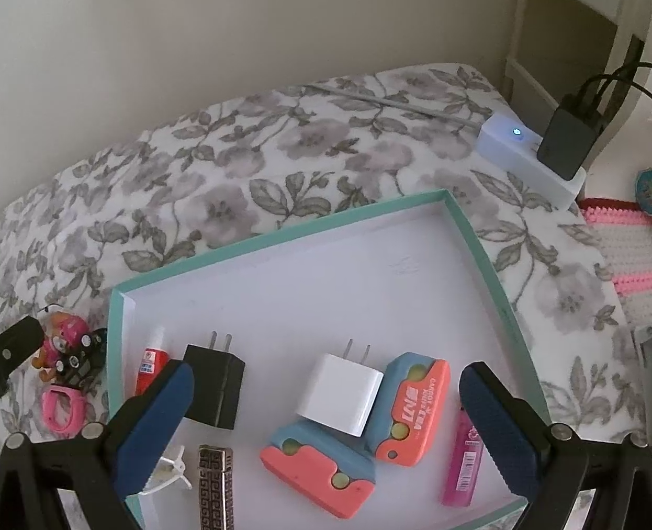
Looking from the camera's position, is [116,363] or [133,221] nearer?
[116,363]

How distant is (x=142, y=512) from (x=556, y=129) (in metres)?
0.44

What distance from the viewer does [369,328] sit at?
0.22 m

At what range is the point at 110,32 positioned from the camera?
279 millimetres

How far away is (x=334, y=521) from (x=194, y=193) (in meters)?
0.31

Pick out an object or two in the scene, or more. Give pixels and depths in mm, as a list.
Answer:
- black adapter (570,143): 195 mm
- pink lighter (462,462): 157 mm
- black charger (214,386): 185 mm
- teal-rimmed white tray (475,245): 211 mm
- white power strip (533,151): 242 mm
- white charger (342,394): 174 mm

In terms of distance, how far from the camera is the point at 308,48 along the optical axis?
0.37 meters

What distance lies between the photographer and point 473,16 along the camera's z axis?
33.1 cm

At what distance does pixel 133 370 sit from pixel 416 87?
428 mm

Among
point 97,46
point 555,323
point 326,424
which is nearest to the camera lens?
point 326,424

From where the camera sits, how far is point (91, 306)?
0.862 ft

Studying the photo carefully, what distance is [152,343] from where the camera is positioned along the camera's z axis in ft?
0.71

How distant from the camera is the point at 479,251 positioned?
0.21m

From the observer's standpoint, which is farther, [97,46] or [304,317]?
[97,46]

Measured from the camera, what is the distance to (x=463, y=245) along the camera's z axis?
227 millimetres

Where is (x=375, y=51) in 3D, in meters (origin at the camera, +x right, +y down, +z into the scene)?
(0.072, -0.305, 0.383)

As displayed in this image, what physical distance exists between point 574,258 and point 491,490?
198mm

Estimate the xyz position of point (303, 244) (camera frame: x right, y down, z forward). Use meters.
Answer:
(-0.017, -0.016, 0.248)
